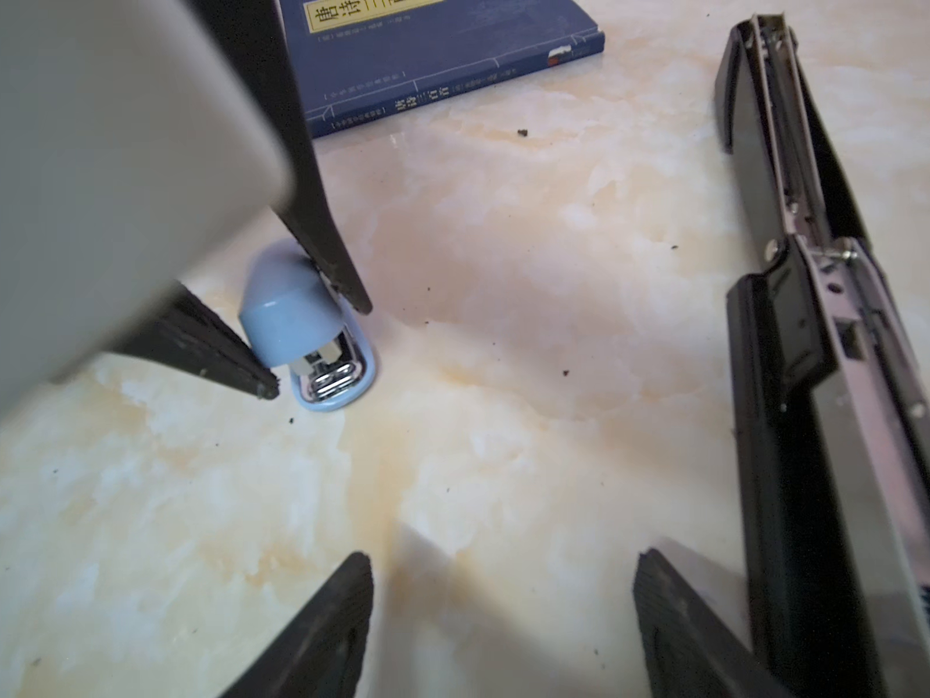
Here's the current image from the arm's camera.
1. How would you describe where the black stapler at column 839, row 374 is, relative to the fingers, on all three gripper axes?
You'd move 8.1 centimeters right, 4.2 centimeters up and 1.7 centimeters forward.
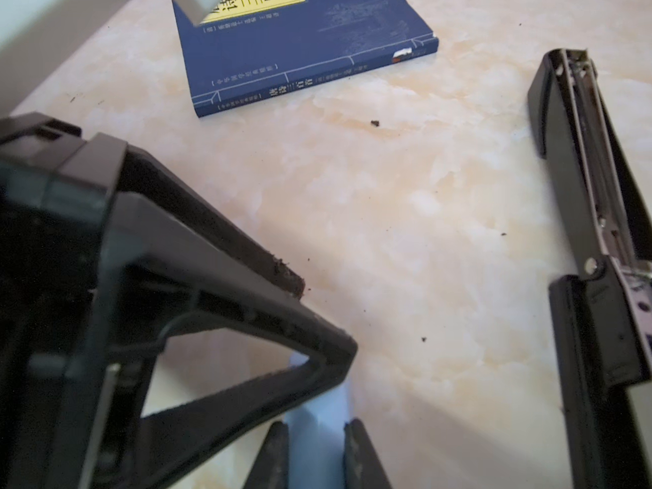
2. How would you describe where the stapler at column 617, row 311 is, relative to the fingers, on all three gripper axes?
You'd move 10.8 centimeters right, 1.6 centimeters up and 3.4 centimeters forward.
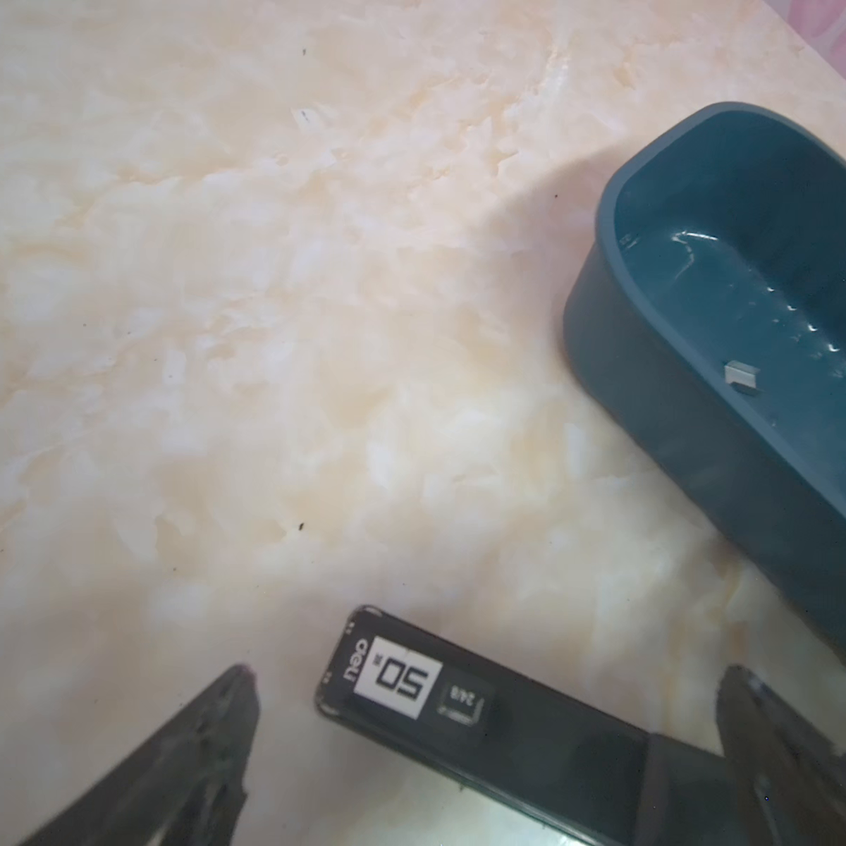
3. How would you describe where the teal tub at column 629, row 409 is, relative to the fingers, on all three gripper axes?
You'd move 6.4 centimeters right, 0.3 centimeters up and 11.8 centimeters forward.
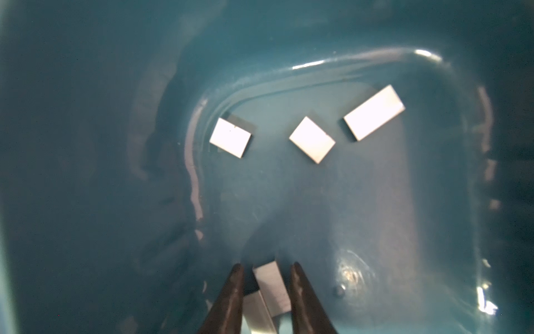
4. How would you describe where the staples at column 312, row 139 is, relative to the fingers, on all three gripper axes?
You'd move 2.3 centimeters right, 5.9 centimeters up and 2.2 centimeters forward.
